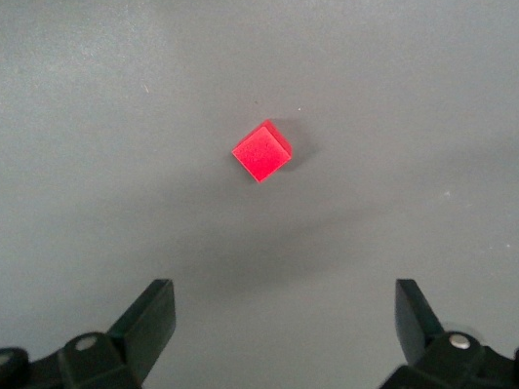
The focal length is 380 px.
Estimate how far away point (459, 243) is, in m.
0.37
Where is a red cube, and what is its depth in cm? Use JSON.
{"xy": [261, 149], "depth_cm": 31.1}
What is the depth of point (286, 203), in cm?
35.8
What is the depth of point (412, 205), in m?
0.36
